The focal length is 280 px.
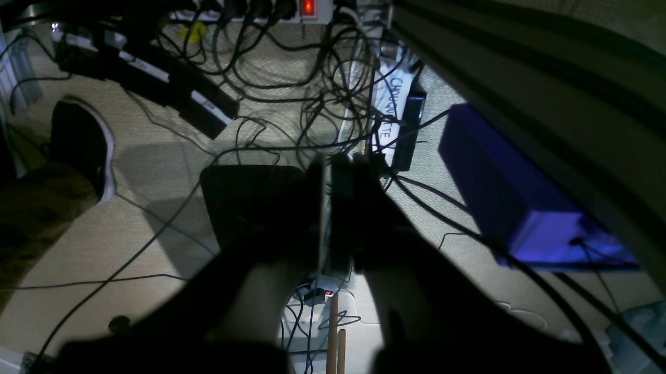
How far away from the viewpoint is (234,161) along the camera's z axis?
59.4cm
